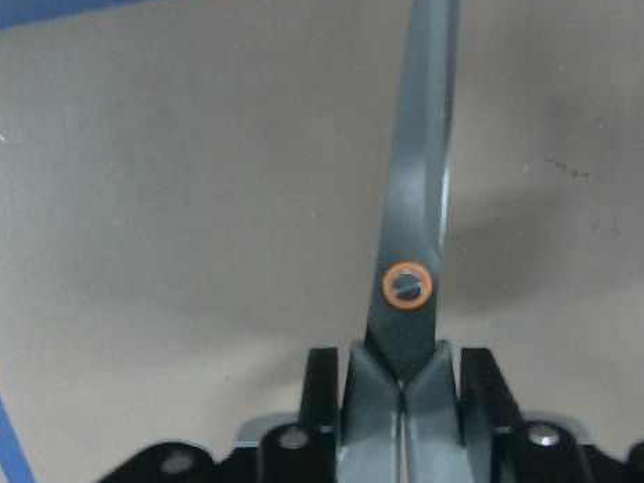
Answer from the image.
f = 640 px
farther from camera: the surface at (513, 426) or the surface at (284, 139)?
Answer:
surface at (284, 139)
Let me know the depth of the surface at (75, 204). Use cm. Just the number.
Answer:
18.7
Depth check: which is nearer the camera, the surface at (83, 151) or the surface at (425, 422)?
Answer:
surface at (425, 422)
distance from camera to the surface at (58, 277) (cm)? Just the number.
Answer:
19.4
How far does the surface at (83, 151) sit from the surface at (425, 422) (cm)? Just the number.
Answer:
11.9
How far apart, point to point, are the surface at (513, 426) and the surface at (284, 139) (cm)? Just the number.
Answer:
10.2
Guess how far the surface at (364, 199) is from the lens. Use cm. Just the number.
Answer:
18.2
